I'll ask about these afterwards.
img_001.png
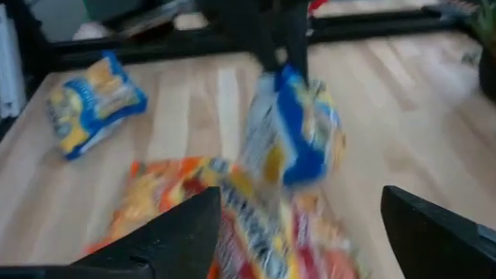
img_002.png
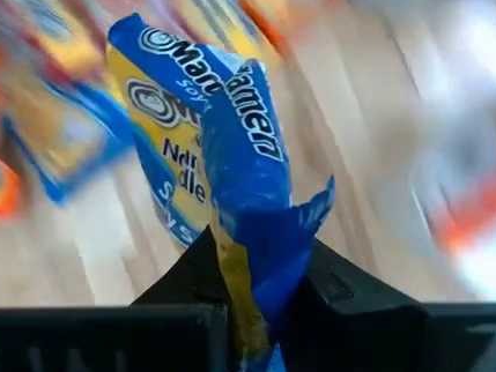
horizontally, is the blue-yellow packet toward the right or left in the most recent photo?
left
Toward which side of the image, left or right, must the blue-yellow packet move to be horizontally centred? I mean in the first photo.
right
